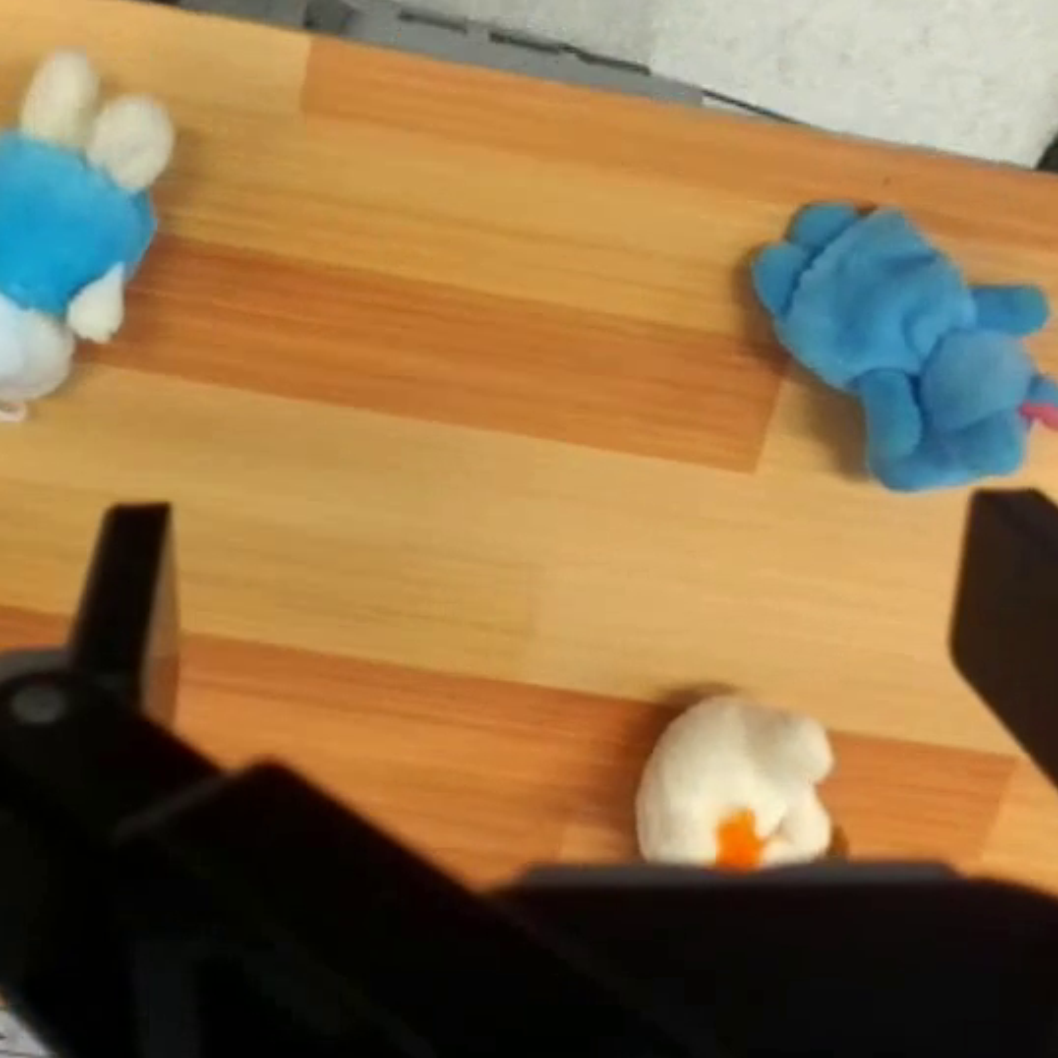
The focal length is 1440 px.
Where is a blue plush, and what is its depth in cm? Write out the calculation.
Pixel: (911, 343)
Edges: (831, 202), (1015, 470)
Span in the image = sqrt((1015 - 831)**2 + (470 - 202)**2) = 325 px
Physical span ~ 6.8 cm
Depth = focal length * physical span / span in the image = 1440 * 6.8 / 325 = 30.1 cm
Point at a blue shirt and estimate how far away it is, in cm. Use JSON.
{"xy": [44, 225], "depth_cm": 27.3}
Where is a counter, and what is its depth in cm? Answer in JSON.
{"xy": [457, 508], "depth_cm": 32.9}
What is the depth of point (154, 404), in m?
0.318
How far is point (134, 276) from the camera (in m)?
0.309
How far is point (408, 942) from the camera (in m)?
0.081
